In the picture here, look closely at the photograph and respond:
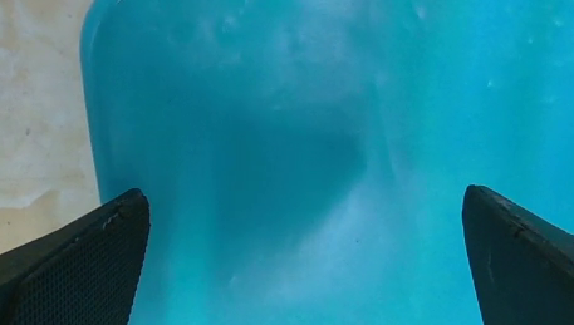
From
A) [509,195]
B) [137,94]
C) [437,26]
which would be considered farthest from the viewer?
[509,195]

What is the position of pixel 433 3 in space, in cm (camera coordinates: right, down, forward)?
(4.9, -5.3, 17.5)

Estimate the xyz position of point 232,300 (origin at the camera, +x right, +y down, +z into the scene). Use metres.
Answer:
(-0.017, 0.043, 0.172)

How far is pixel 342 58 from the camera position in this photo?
0.168 meters

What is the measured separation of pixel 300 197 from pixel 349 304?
0.141 feet

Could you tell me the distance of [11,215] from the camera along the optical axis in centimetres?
20.8

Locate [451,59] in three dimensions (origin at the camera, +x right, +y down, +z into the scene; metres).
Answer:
(0.056, -0.035, 0.181)

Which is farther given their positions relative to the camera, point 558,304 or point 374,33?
point 374,33

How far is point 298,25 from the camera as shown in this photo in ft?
0.530

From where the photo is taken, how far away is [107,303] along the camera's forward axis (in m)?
0.122

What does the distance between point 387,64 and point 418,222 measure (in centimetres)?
5.7

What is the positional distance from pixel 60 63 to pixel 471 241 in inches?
6.17

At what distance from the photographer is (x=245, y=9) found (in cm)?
15.6

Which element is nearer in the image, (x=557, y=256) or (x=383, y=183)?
(x=557, y=256)

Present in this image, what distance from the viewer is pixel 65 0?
0.650 ft

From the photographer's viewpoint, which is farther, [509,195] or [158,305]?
[509,195]

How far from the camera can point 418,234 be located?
0.190 metres

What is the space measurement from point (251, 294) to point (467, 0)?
120mm

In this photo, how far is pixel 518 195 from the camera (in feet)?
0.662

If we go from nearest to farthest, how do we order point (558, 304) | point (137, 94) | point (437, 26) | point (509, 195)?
1. point (558, 304)
2. point (137, 94)
3. point (437, 26)
4. point (509, 195)

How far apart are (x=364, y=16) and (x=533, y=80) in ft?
0.235

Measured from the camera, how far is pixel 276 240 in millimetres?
173

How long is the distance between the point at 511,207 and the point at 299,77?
7.2 centimetres
